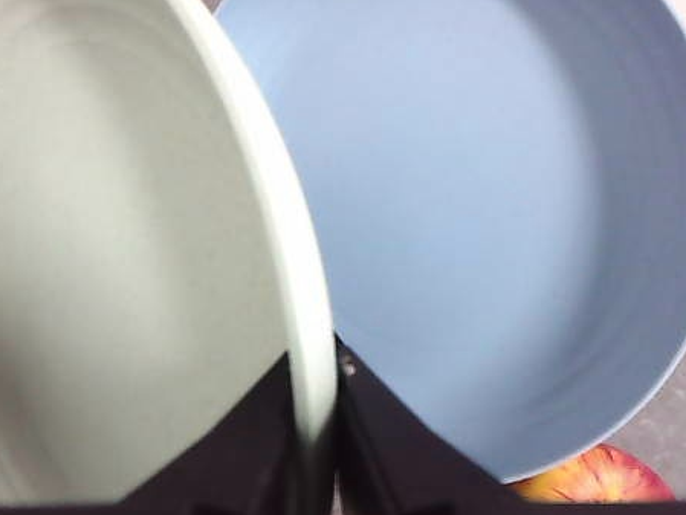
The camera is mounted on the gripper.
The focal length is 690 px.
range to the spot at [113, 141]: 17 cm
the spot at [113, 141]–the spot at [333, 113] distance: 11 cm
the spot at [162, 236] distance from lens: 16 cm
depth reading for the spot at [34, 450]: 21 cm
